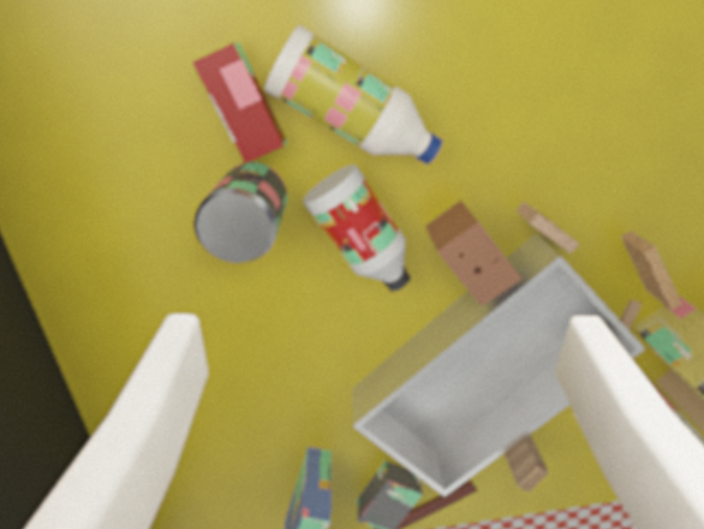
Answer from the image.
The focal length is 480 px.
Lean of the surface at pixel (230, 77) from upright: 90°
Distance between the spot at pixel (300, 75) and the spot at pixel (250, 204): 12.4 centimeters
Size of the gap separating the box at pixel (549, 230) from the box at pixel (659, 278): 7.4 centimeters
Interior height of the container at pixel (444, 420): 6.1 centimeters
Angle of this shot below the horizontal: 65°
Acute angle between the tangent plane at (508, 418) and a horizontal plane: 90°
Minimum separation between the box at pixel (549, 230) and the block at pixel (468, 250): 4.3 centimeters
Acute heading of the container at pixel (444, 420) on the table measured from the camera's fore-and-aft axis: 48°
